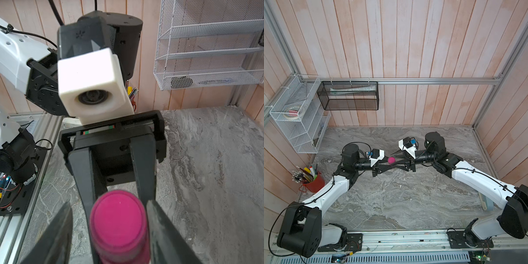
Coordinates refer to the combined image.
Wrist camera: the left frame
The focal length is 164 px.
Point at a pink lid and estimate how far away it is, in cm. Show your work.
Position in the image: (118, 216)
Endpoints: (89, 230), (147, 227)
Size in the image = √((147 − 89)² + (230 − 227)²) = 58 px
Physical size ≈ 3.0 cm
Depth = focal length × physical size ÷ size in the image = 164 × 3.0 ÷ 58 = 8.5 cm
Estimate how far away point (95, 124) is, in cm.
16.0
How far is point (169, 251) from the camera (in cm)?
6.2
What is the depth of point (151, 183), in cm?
12.1
